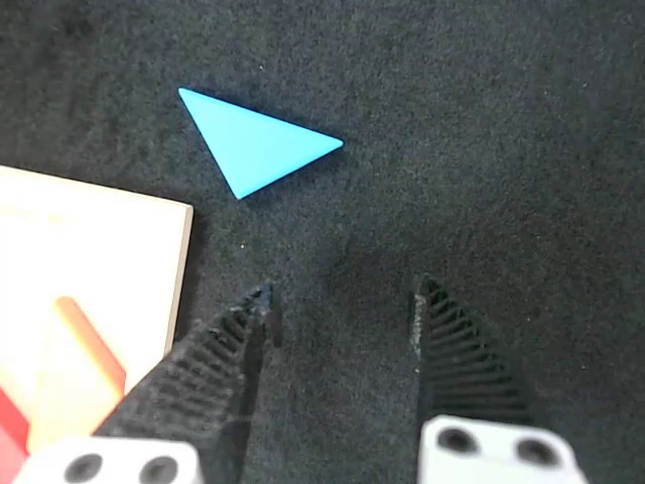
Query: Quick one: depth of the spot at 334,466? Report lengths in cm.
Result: 15.2 cm
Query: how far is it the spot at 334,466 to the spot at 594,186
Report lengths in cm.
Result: 12.2 cm
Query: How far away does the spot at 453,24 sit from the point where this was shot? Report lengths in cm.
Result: 13.4 cm
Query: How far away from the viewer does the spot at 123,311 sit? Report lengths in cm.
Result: 14.0 cm
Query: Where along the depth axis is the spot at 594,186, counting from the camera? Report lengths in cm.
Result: 14.1 cm
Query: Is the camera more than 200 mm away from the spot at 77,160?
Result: nope
